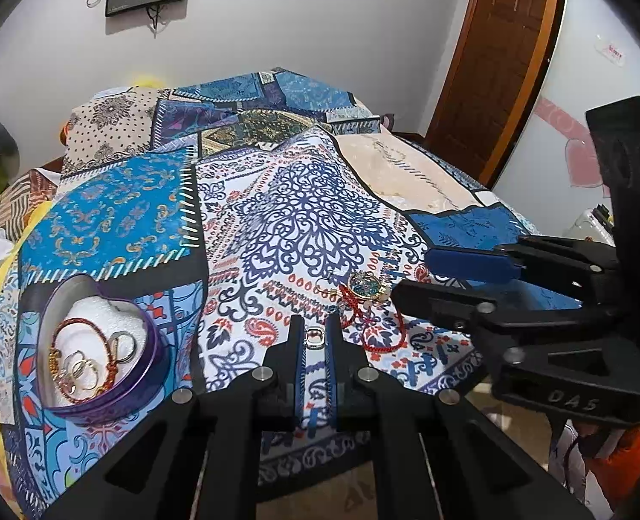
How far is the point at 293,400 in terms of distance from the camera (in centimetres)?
7.1

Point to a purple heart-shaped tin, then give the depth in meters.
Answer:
(154,358), 0.117 meters

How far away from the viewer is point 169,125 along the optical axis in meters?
0.45

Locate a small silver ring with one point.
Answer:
(314, 337)

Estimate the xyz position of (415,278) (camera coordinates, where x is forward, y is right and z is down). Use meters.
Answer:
(0.164, 0.063, 0.012)

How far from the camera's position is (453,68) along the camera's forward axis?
56.24 inches

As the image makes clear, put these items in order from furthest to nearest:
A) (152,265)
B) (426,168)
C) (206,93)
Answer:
(206,93) > (426,168) > (152,265)

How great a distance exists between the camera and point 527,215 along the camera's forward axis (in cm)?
88.6

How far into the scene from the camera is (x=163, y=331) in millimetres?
151

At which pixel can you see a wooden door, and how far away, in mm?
(499, 68), 1070 mm

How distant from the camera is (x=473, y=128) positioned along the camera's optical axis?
146.9cm

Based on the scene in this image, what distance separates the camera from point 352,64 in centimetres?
131.6

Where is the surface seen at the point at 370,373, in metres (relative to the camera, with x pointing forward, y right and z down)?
(0.079, 0.016, 0.037)

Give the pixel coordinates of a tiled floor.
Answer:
(316, 503)

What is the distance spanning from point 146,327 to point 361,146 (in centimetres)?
31.8

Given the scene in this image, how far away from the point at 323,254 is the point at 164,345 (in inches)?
4.60

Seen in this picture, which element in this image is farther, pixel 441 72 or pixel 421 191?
pixel 441 72

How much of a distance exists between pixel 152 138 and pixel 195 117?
12.5cm

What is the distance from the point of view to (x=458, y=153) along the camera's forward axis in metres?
1.68

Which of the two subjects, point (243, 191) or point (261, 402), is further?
point (243, 191)

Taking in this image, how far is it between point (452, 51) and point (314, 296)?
90.62 inches

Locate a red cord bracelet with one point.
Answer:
(380,323)

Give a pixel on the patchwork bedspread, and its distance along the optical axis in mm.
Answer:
[298,204], 182 mm
